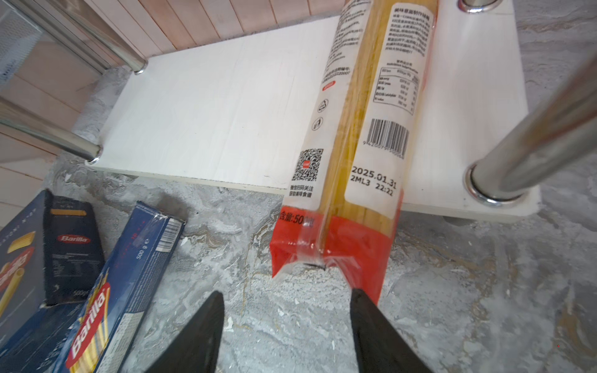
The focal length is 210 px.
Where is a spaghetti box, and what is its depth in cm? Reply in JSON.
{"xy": [96, 347], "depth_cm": 22.4}
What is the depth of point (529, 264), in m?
0.16
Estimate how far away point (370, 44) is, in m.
0.16
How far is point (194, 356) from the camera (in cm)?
6.1
